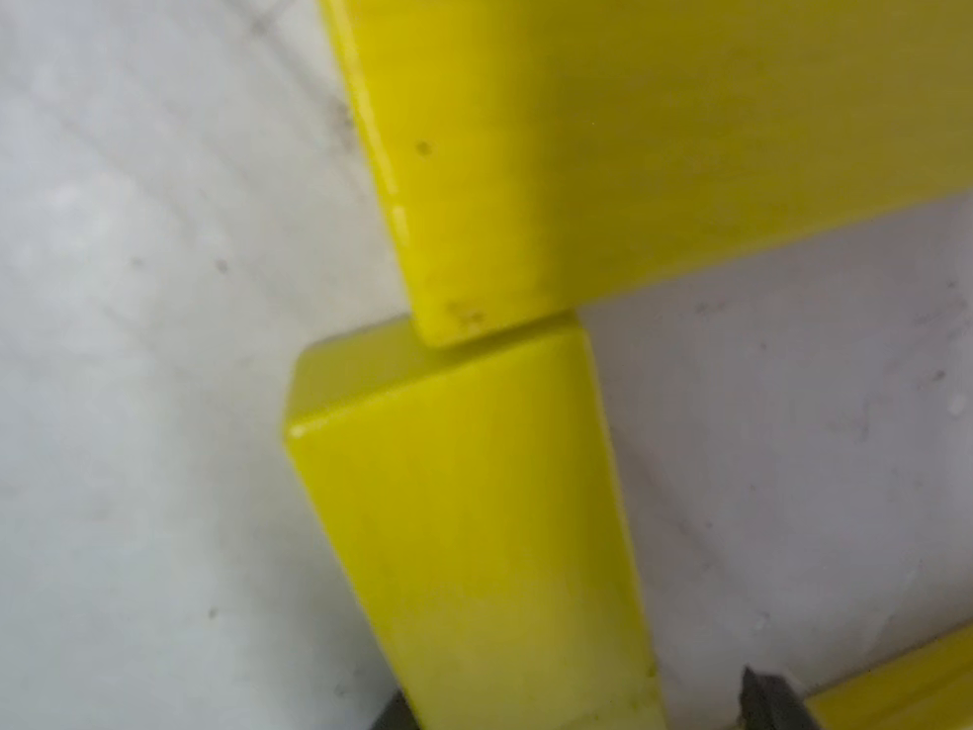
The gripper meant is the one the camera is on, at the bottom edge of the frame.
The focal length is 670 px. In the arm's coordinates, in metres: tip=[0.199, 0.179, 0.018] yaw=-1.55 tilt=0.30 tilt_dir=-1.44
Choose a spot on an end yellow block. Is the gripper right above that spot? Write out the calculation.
End yellow block: at (472, 519)
Spot straight below the gripper: (592, 723)
Offset right in the picture ≈ -0.015 m
Offset up in the picture ≈ 0.043 m
Picture right, in the arm's axes = (cos(yaw), sin(yaw)) = (cos(-1.55), sin(-1.55)) = (0.021, -1.000)
Picture up, in the arm's axes = (-sin(yaw), cos(yaw)) = (1.000, 0.021)
Move = offset right × picture right + offset up × picture up = -0.015 × (0.021, -1.000) + 0.043 × (1.000, 0.021) = (0.043, 0.016) m
New position = tip + move = (0.199, 0.179) + (0.043, 0.016) = (0.242, 0.195) m
Distance to move = √(0.043² + 0.016²) = 0.046 m
Lined up (within 0.02 m)? 0.046 ≥ 0.02, so no
